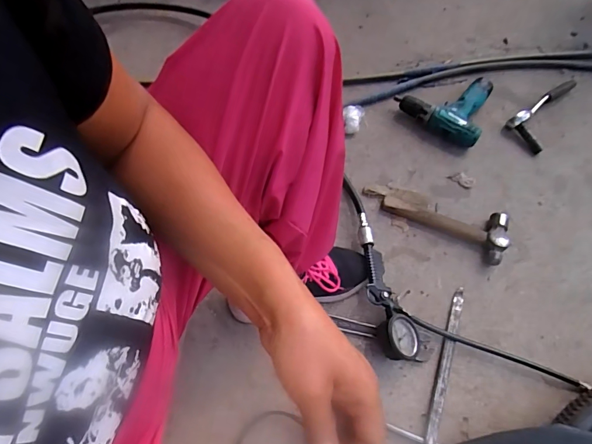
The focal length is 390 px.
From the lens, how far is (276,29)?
0.352m

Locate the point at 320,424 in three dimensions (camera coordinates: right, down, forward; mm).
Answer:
(17, 137, 265)

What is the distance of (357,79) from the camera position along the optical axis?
927 millimetres

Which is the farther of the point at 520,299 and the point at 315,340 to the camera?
the point at 520,299

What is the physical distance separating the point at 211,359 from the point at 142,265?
18.97 inches

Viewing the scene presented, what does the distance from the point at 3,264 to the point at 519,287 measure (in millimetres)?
815

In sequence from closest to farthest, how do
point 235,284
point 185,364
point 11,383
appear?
point 11,383 → point 235,284 → point 185,364

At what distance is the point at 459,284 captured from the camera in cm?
74.1

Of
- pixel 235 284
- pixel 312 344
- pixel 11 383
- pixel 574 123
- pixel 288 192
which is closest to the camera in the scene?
pixel 11 383

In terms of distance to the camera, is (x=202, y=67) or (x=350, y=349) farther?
(x=202, y=67)

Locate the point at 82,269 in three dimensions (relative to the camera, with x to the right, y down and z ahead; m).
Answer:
(-0.108, 0.024, 0.199)

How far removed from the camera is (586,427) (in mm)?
574

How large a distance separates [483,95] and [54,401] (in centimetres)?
97.6

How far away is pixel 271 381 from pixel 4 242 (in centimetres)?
55.4

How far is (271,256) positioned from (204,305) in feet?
1.451

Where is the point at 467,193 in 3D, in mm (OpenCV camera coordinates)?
(363, -61, 828)

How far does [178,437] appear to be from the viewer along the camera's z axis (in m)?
0.602

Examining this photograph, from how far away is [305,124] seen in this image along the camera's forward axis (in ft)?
1.256

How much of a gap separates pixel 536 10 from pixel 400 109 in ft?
2.000

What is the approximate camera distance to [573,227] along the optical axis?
81.1 centimetres

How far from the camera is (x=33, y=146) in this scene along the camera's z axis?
0.177m

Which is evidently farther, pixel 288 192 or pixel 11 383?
pixel 288 192

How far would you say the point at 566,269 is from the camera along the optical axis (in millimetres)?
776
